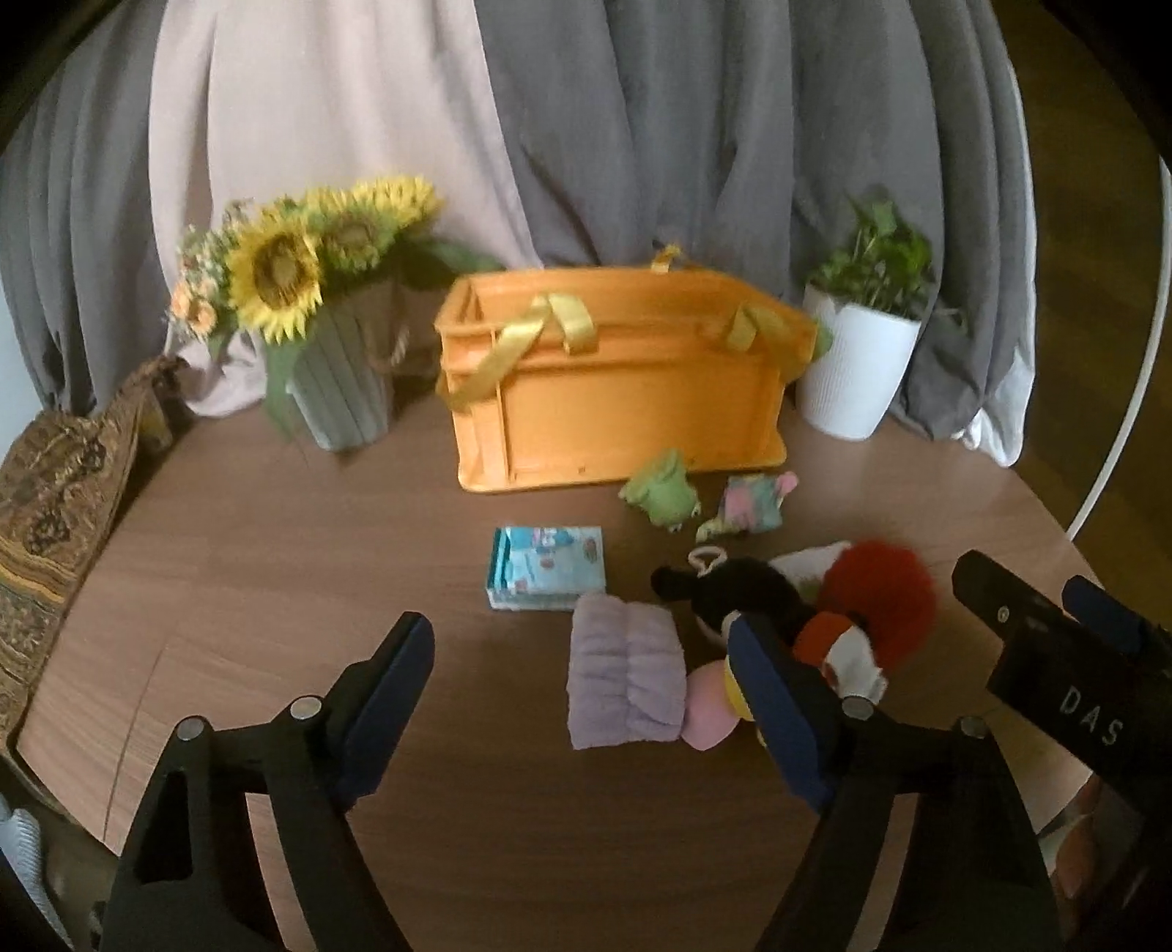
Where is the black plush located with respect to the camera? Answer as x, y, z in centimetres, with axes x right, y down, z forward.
(8.7, 4.8, 23.1)
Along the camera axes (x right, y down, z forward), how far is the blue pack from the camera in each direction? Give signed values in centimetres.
(-1.8, 4.2, 26.8)
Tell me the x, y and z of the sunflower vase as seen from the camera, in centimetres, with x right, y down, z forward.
(-22.2, -10.3, 37.6)
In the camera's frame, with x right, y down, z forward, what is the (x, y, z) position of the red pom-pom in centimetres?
(16.2, 5.2, 20.0)
